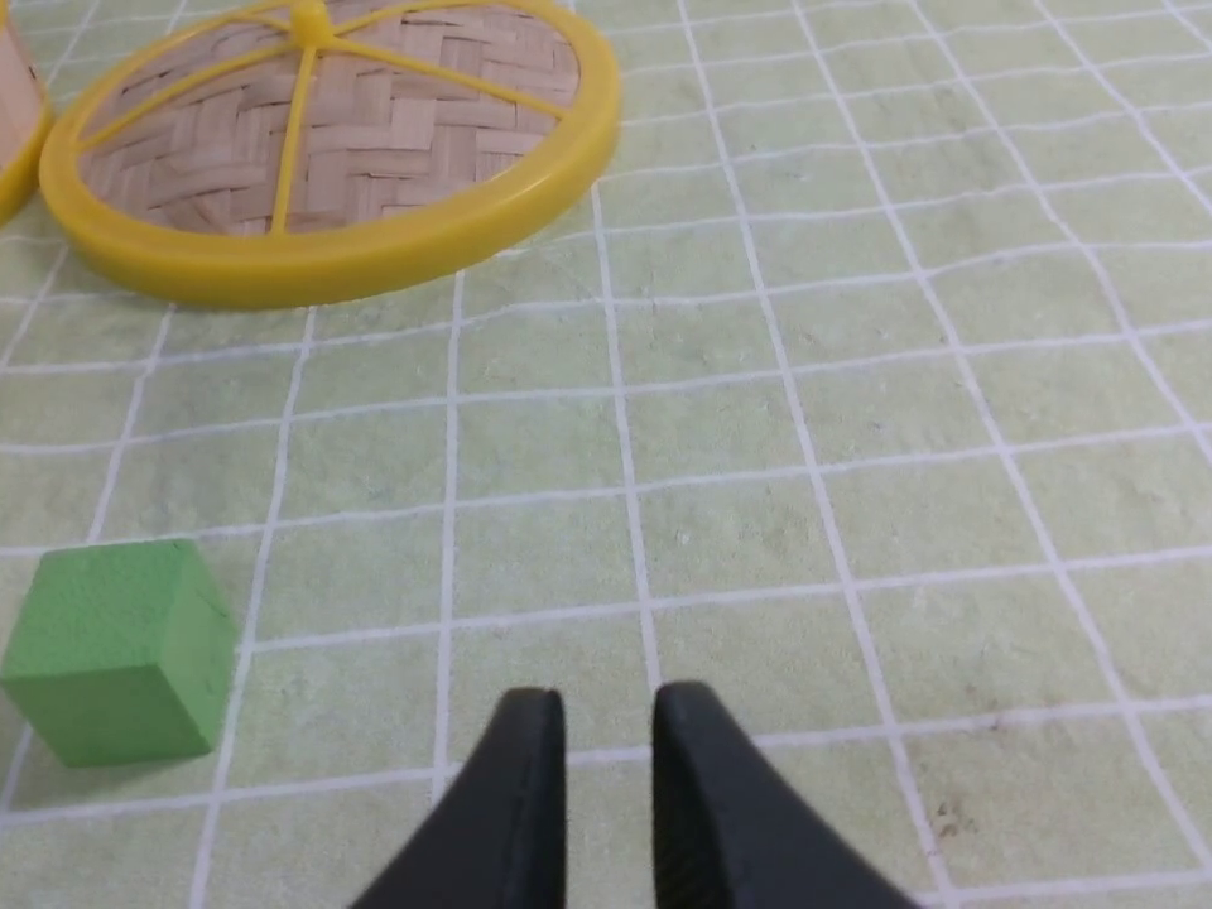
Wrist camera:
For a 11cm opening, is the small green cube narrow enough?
yes
